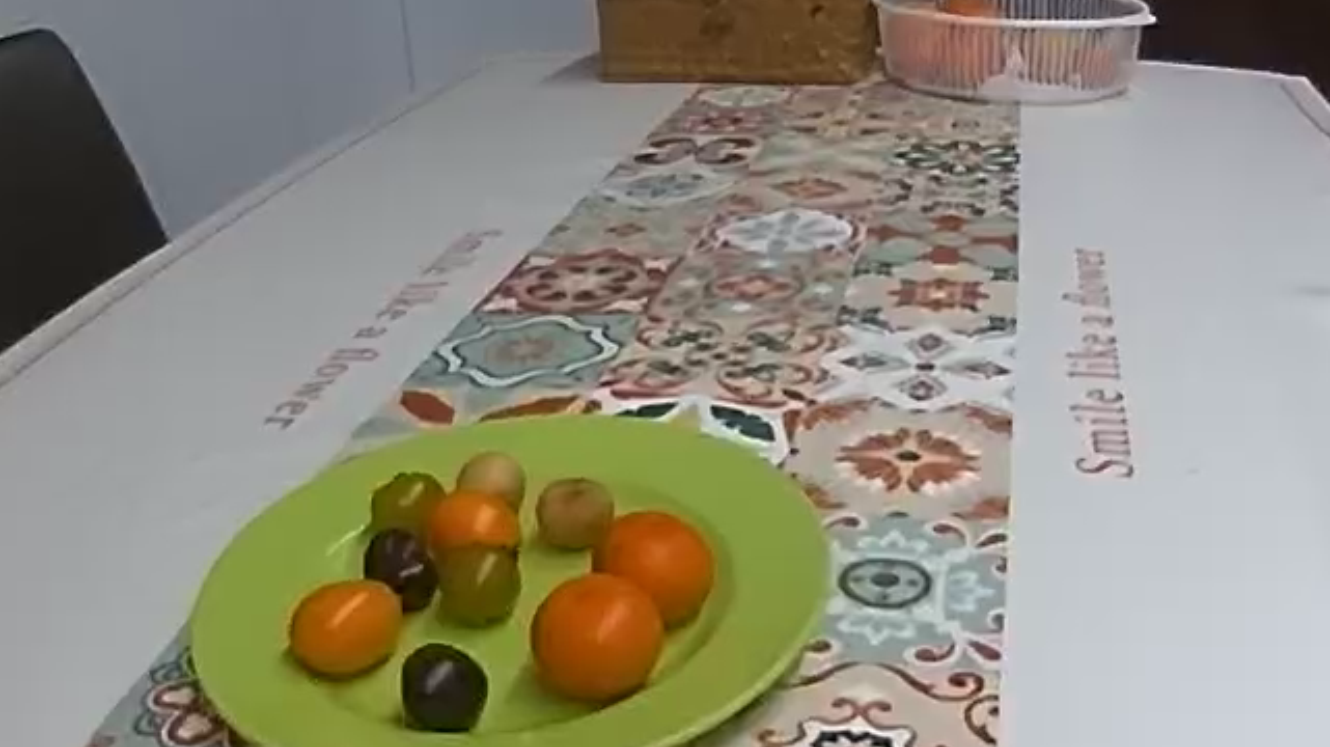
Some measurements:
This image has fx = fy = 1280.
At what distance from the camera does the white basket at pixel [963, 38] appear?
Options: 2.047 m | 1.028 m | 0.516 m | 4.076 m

1.028 m

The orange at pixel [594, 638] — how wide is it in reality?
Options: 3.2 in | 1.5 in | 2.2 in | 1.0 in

1.5 in

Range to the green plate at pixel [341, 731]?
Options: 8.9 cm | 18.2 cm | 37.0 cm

37.0 cm

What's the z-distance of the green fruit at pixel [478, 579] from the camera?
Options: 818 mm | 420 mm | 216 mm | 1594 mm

420 mm

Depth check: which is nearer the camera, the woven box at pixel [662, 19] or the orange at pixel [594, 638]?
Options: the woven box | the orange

the orange

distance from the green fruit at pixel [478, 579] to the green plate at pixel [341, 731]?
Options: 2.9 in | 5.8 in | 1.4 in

2.9 in

